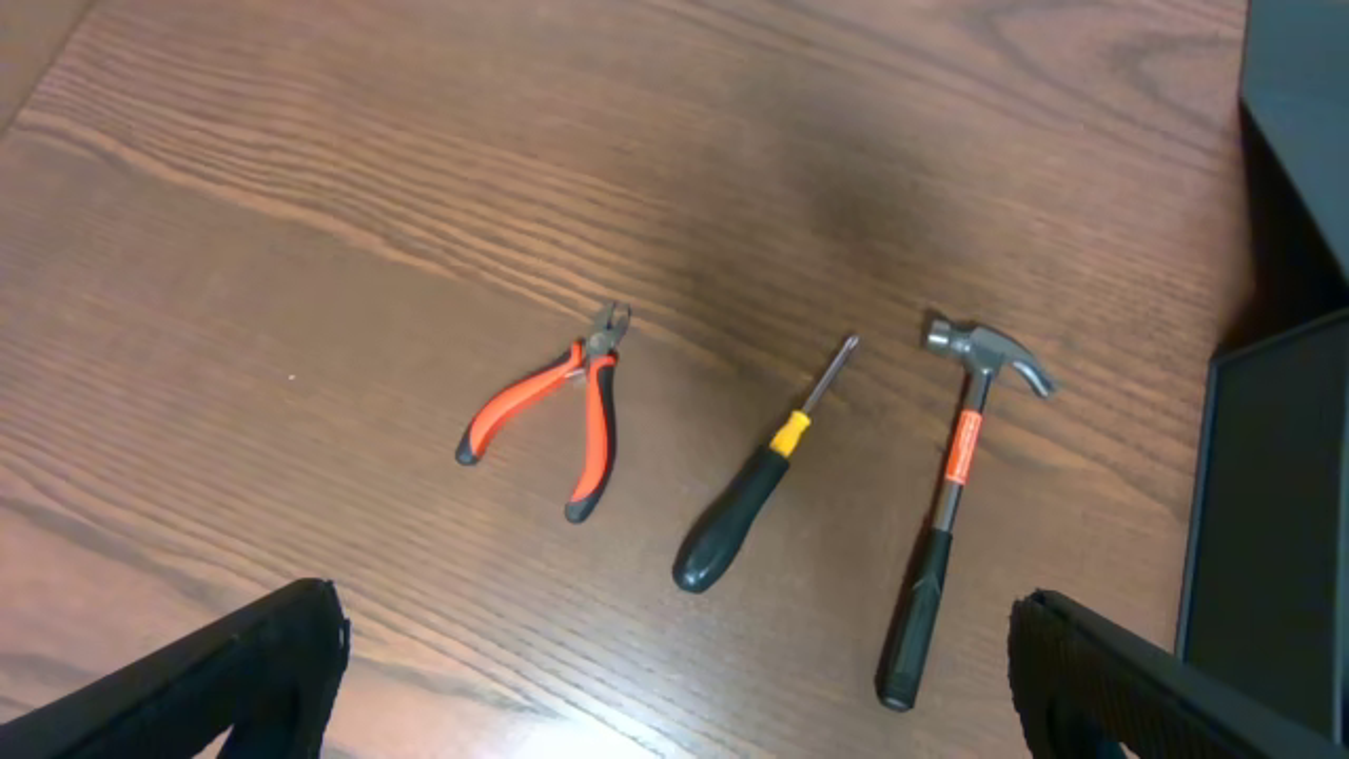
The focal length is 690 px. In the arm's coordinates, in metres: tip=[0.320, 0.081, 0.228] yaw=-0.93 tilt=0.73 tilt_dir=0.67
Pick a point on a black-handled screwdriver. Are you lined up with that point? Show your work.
Black-handled screwdriver: at (709, 549)
Spot straight below the gripper: (685, 587)
Offset right in the picture ≈ 0.011 m
Offset up in the picture ≈ 0.017 m
Picture right, in the arm's axes = (cos(yaw), sin(yaw)) = (cos(-0.93), sin(-0.93)) = (0.598, -0.802)
Picture up, in the arm's axes = (-sin(yaw), cos(yaw)) = (0.802, 0.598)
Move = offset right · picture right + offset up · picture up = 0.011 · (0.598, -0.802) + 0.017 · (0.802, 0.598) = (0.020, 0.001) m
Target = tip + move = (0.320, 0.081) + (0.020, 0.001) = (0.340, 0.082) m
Length of the move = √(0.020² + 0.001²) = 0.02002 m
Lined up (within 0.02 m)? 0.02002 ≥ 0.02, so no
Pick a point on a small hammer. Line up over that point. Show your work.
Small hammer: at (981, 346)
Spot straight below the gripper: (685, 587)
Offset right in the picture ≈ 0.146 m
Offset up in the picture ≈ 0.116 m
Picture right, in the arm's axes = (cos(yaw), sin(yaw)) = (cos(-0.93), sin(-0.93)) = (0.598, -0.802)
Picture up, in the arm's axes = (-sin(yaw), cos(yaw)) = (0.802, 0.598)
Move = offset right · picture right + offset up · picture up = 0.146 · (0.598, -0.802) + 0.116 · (0.802, 0.598) = (0.180, -0.048) m
Target = tip + move = (0.320, 0.081) + (0.180, -0.048) = (0.500, 0.033) m
Length of the move = √(0.180² + (-0.048)²) = 0.186 m
Already lined up (within 0.02 m)? 0.186 ≥ 0.02, so no
